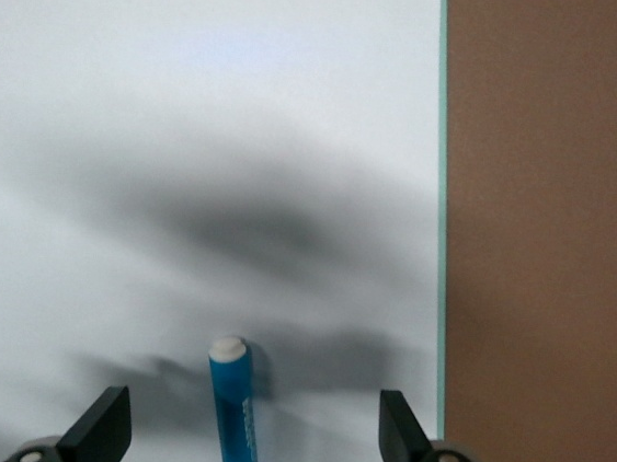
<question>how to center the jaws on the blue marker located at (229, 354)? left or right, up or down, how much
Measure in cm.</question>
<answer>Left: 1.2 cm and up: 1.4 cm.</answer>
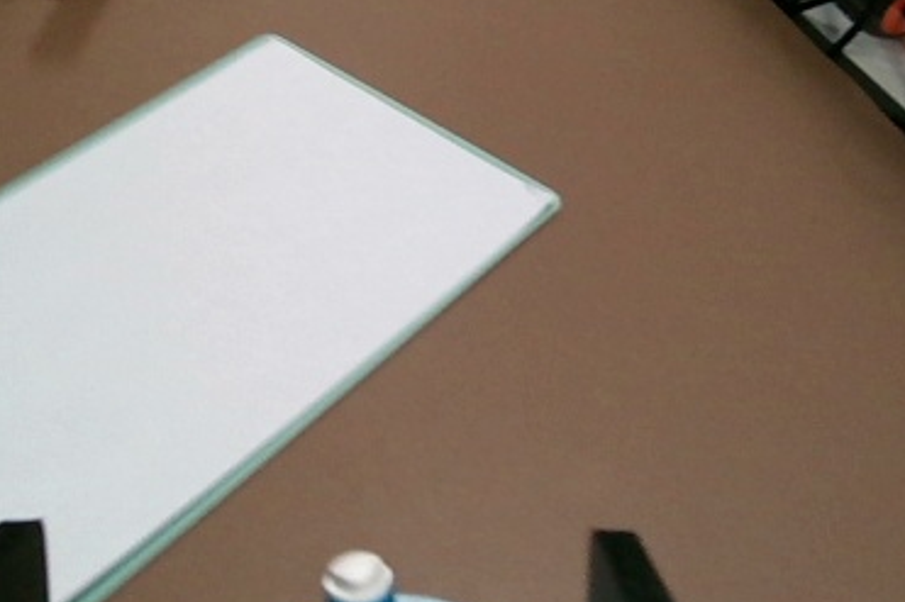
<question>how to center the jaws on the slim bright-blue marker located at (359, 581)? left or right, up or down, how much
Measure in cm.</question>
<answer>Right: 0.5 cm and down: 2.5 cm.</answer>
